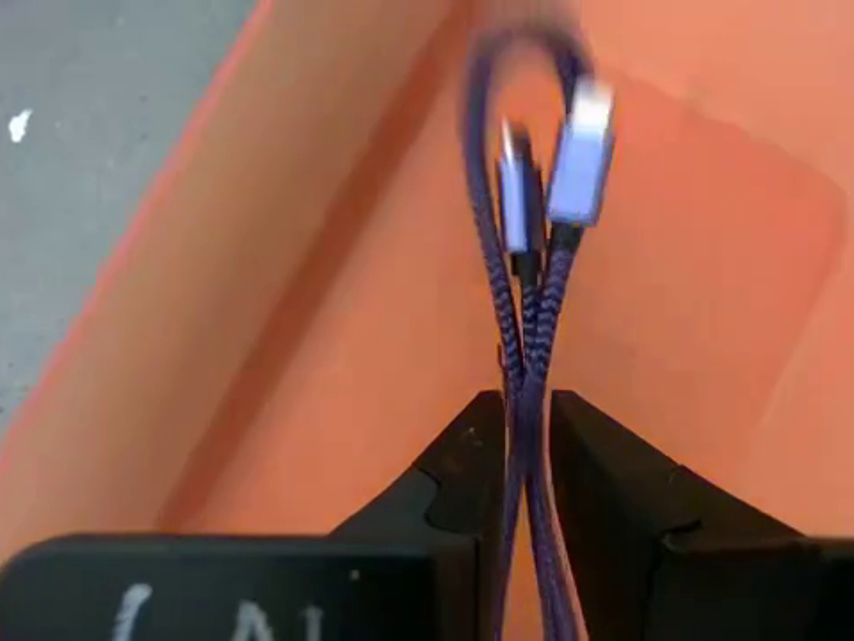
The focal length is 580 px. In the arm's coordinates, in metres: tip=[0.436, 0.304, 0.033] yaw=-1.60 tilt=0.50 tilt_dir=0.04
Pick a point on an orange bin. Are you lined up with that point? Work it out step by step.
Orange bin: at (799, 317)
Going straight down, the gripper lands at: (524, 427)
Gap right in the image: about 0.067 m
Gap up in the image: about 0.024 m
Image right, in the arm's axes = (cos(yaw), sin(yaw)) = (cos(-1.60), sin(-1.60)) = (-0.029, -1.000)
Image up, in the arm's axes = (-sin(yaw), cos(yaw)) = (1.000, -0.029)
Move = gap right * image right + gap up * image up = 0.067 * (-0.029, -1.000) + 0.024 * (1.000, -0.029) = (0.022, -0.068) m
New position = tip + move = (0.436, 0.304) + (0.022, -0.068) = (0.458, 0.236) m
Length of the move = sqrt(0.022^2 + (-0.068)^2) = 0.071 m
Lined up (within 0.02 m)? 0.071 >= 0.02, so no
